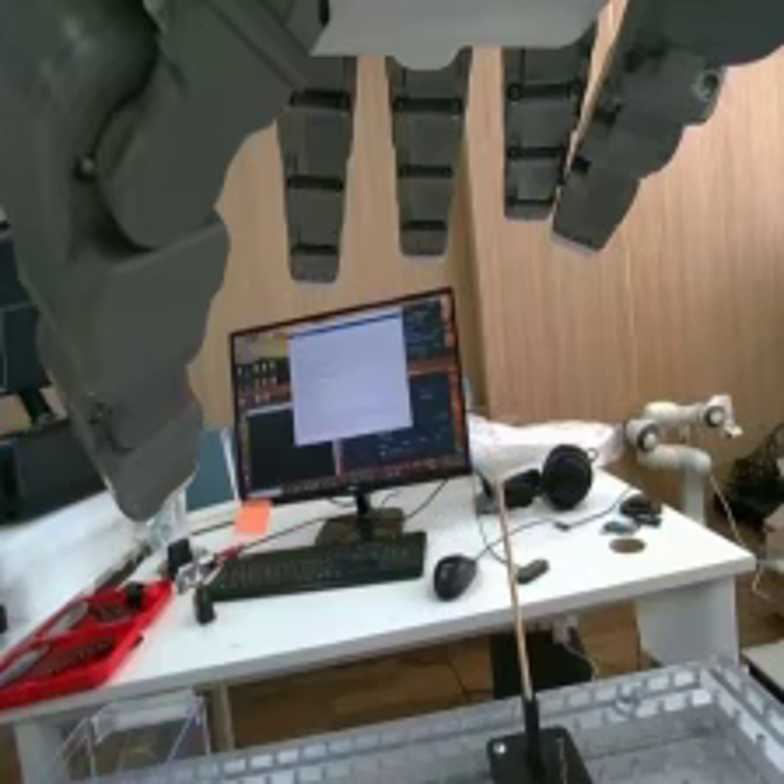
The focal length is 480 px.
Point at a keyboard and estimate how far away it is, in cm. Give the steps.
Location: (323, 568)
Edge pixels: (210, 581), (426, 554)
Size in pixels = √((426 − 210)² + (581 − 554)²) = 218 px
True size ≈ 43.1 cm
Distance = focal length × true size ÷ size in pixels = 480 × 43.1 ÷ 218 = 94.9 cm
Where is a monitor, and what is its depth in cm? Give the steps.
Location: (362, 400)
Edge pixels: (240, 431), (463, 408)
Size in pixels = √((463 − 240)² + (431 − 408)²) = 224 px
True size ≈ 51.5 cm
Distance = focal length × true size ÷ size in pixels = 480 × 51.5 ÷ 224 = 110.4 cm
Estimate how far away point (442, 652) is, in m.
2.005
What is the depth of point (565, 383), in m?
2.572
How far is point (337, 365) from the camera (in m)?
1.097
